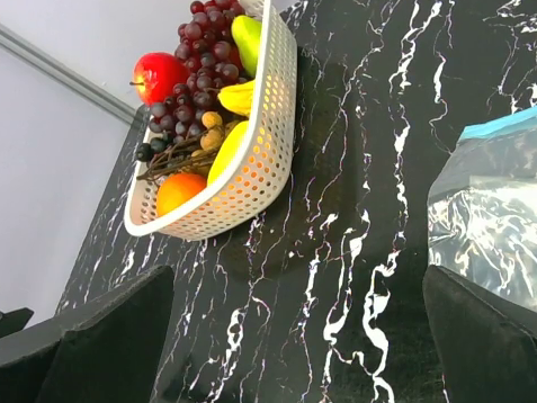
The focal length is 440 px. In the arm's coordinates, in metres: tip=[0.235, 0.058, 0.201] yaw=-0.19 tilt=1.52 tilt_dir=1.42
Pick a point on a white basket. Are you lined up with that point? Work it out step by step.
White basket: at (249, 185)
Going straight down, the gripper lands at: (504, 386)
Error right in the picture ≈ -0.179 m
Error up in the picture ≈ 0.221 m
Picture right, in the arm's axes = (cos(yaw), sin(yaw)) = (cos(-0.19), sin(-0.19)) = (0.982, -0.189)
Picture up, in the arm's axes = (-sin(yaw), cos(yaw)) = (0.189, 0.982)
Move = error right × picture right + error up × picture up = -0.179 × (0.982, -0.189) + 0.221 × (0.189, 0.982) = (-0.134, 0.251) m
Target = tip + move = (0.235, 0.058) + (-0.134, 0.251) = (0.101, 0.309) m
Distance to move = √((-0.134)² + 0.251²) = 0.285 m
Lined up (within 0.02 m)? 0.285 ≥ 0.02, so no
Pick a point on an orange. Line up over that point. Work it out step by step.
Orange: at (179, 187)
Going straight down, the gripper lands at: (504, 386)
Error right in the picture ≈ -0.282 m
Error up in the picture ≈ 0.264 m
Picture right, in the arm's axes = (cos(yaw), sin(yaw)) = (cos(-0.19), sin(-0.19)) = (0.982, -0.189)
Picture up, in the arm's axes = (-sin(yaw), cos(yaw)) = (0.189, 0.982)
Move = error right × picture right + error up × picture up = -0.282 × (0.982, -0.189) + 0.264 × (0.189, 0.982) = (-0.227, 0.313) m
Target = tip + move = (0.235, 0.058) + (-0.227, 0.313) = (0.008, 0.371) m
Distance to move = √((-0.227)² + 0.313²) = 0.387 m
Lined up already (within 0.02 m)? 0.387 ≥ 0.02, so no
